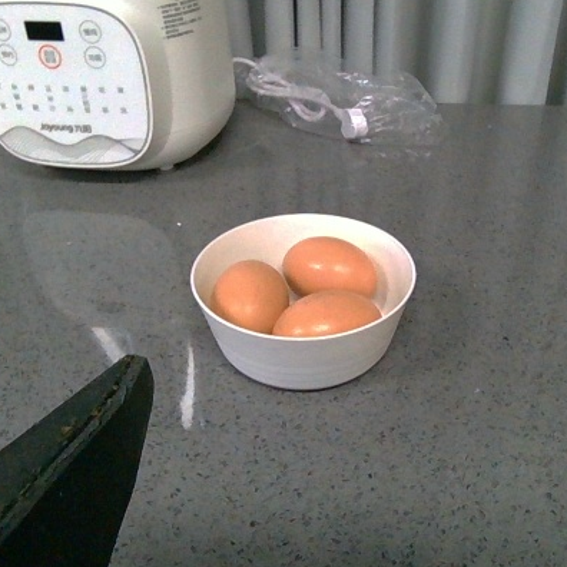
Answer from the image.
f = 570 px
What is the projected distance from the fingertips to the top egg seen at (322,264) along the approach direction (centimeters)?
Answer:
19.7 cm
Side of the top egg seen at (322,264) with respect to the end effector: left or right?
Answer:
left
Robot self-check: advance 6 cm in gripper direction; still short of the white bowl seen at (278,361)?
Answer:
yes
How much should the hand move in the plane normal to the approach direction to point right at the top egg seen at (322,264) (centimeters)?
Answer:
1.0 cm to the left, 10.1 cm down
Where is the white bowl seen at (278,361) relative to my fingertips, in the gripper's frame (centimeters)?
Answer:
3.1 cm to the left, 11.4 cm down, 13.0 cm forward
